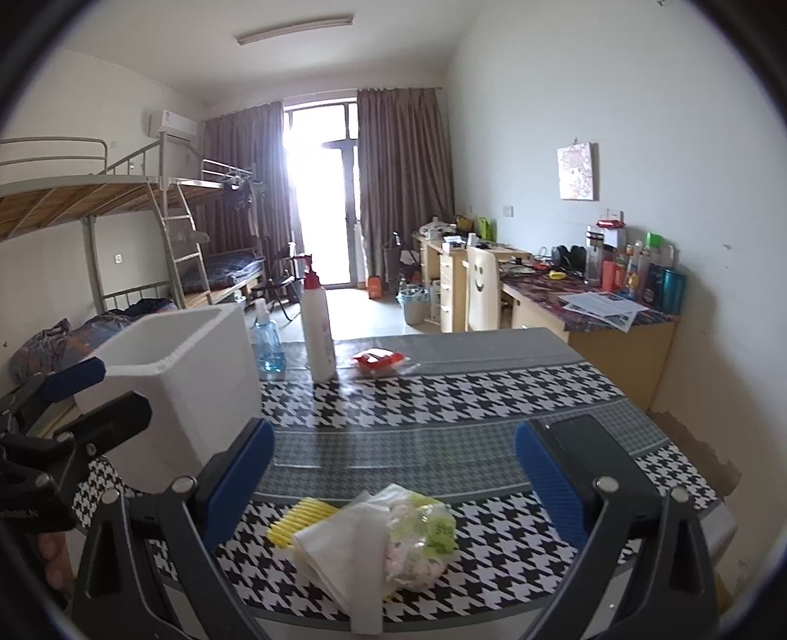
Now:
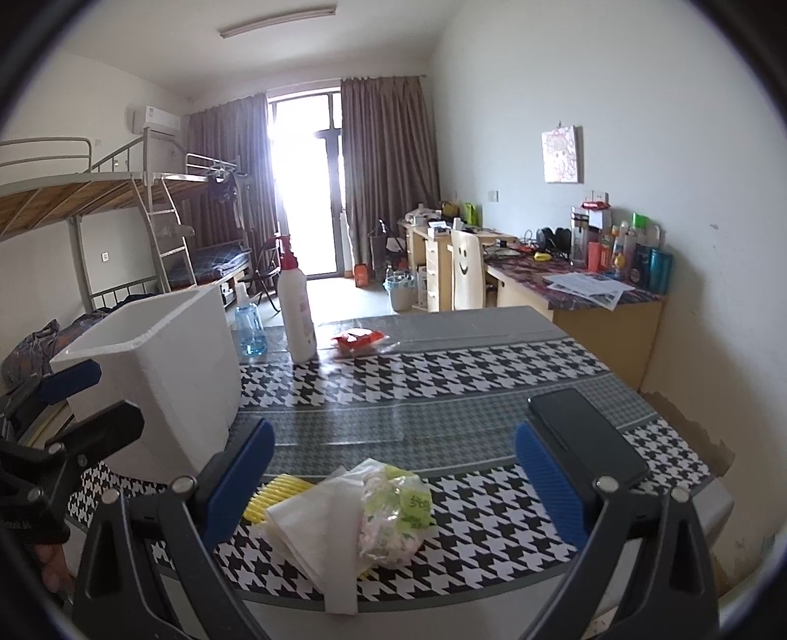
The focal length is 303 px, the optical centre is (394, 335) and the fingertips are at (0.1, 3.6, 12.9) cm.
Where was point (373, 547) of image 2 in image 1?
[400, 573]
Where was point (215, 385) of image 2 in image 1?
[236, 404]
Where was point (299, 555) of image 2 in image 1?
[326, 578]
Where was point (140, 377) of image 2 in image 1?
[166, 403]
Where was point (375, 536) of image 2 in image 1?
[402, 562]
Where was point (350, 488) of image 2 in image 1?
[376, 514]
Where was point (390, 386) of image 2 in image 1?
[411, 409]
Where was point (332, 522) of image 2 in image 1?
[358, 546]
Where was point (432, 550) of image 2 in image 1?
[454, 573]
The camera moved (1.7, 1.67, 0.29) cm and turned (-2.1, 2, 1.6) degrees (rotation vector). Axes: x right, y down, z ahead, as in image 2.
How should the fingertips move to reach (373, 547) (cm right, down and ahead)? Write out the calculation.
In image 1: (400, 573)
Lens distortion: too large to triangulate
Depth ≈ 16.5 cm
Right of the camera ≈ -1.4 cm
Down from the camera ≈ 14.1 cm
Offset = (right, down, depth) − fingertips = (-1.4, 14.1, 16.5) − (0.1, 3.6, 12.9) = (-1.5, 10.5, 3.6) cm
Between the fingers? no
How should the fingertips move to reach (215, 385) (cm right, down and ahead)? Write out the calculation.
In image 1: (236, 404)
Lens distortion: too large to triangulate
Depth ≈ 29.2 cm
Right of the camera ≈ -20.0 cm
Down from the camera ≈ 5.5 cm
Offset = (right, down, depth) − fingertips = (-20.0, 5.5, 29.2) − (0.1, 3.6, 12.9) = (-20.1, 1.9, 16.3) cm
Between the fingers? no
